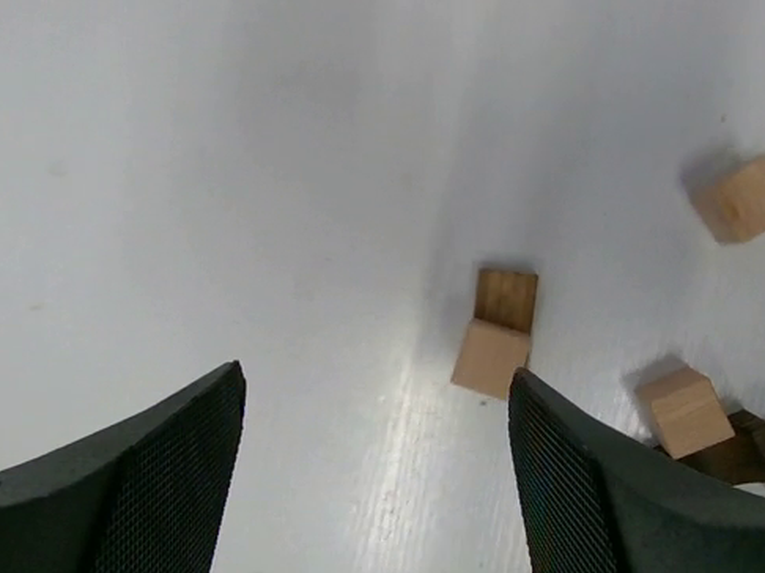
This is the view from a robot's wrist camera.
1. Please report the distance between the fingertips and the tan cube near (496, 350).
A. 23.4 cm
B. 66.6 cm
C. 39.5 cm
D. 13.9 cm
D
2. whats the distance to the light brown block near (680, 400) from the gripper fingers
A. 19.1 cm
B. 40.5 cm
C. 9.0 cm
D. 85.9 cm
A
